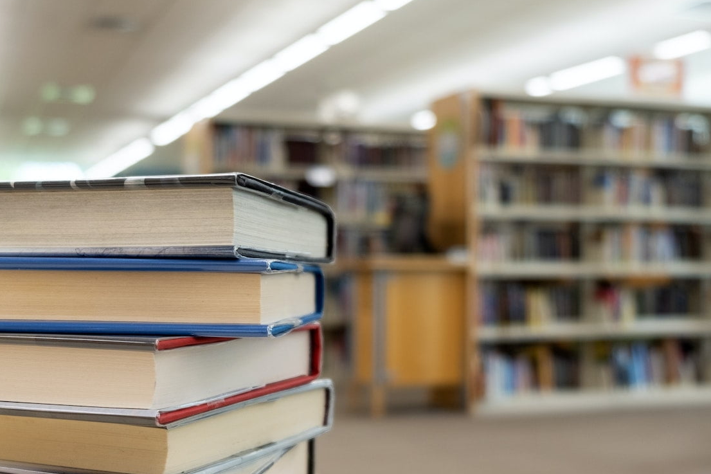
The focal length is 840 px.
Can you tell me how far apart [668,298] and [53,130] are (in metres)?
10.2

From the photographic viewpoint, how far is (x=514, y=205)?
5075 millimetres

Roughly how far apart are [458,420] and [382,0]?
3.96 meters

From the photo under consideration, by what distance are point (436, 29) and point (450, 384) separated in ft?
13.9

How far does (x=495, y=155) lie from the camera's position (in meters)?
4.92

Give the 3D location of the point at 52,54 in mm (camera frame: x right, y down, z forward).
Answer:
(-3103, -1859, 8550)

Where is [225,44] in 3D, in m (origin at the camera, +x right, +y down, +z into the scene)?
(-1.29, -1.89, 8.36)

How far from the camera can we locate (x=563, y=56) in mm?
9225

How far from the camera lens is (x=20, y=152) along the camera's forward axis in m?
15.0

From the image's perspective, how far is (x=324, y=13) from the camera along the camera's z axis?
7.42m

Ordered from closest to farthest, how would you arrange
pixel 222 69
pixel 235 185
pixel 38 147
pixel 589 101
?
pixel 235 185, pixel 589 101, pixel 222 69, pixel 38 147

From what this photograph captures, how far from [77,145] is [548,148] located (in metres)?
11.0

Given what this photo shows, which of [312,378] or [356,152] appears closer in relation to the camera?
[312,378]

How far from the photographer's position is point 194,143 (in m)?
5.71

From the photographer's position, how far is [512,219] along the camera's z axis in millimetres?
5232

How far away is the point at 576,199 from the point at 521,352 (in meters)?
0.98

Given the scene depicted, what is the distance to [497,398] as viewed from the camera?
190 inches

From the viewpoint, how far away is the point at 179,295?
40 cm

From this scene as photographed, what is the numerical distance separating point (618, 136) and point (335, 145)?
1.77m

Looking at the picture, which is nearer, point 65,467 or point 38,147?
point 65,467

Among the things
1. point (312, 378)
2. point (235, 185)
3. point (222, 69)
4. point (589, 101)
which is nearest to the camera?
point (235, 185)

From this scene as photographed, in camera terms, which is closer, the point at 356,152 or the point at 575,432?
the point at 575,432

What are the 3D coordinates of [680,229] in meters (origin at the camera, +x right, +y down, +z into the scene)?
(2.03, -0.04, 5.45)
